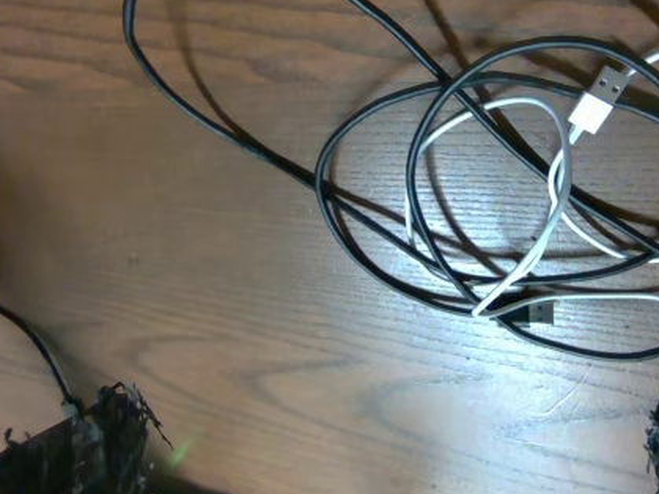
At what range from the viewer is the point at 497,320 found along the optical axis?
284mm

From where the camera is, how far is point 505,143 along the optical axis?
0.236 metres

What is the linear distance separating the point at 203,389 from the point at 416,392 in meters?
0.186

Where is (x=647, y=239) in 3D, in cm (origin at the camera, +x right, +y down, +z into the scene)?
(15.1, -0.3, 22.7)

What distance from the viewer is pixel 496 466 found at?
1.122 feet

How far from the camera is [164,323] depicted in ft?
1.349

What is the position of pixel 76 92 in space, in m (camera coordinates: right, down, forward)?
(-0.156, -0.096, 0.335)

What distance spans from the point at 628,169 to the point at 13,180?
40.9 cm

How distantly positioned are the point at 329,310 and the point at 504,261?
0.121 meters

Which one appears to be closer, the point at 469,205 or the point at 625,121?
the point at 625,121

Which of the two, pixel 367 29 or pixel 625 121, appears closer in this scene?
pixel 625 121

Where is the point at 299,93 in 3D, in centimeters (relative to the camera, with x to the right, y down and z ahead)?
(-1.5, -8.1, 27.2)

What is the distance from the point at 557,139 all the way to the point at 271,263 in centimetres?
19.0

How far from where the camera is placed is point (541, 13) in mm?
208

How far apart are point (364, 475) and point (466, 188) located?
0.857 ft

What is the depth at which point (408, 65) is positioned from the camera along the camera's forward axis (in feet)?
0.793

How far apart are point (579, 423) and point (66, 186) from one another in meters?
0.379

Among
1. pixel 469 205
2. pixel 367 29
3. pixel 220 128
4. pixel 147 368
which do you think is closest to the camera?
pixel 367 29

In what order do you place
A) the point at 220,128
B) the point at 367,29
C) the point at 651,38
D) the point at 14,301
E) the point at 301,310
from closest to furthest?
1. the point at 651,38
2. the point at 367,29
3. the point at 220,128
4. the point at 301,310
5. the point at 14,301

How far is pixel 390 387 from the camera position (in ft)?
1.137

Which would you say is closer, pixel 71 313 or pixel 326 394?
pixel 326 394

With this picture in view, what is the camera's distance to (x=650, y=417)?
0.270m

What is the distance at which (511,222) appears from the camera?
25.7 centimetres
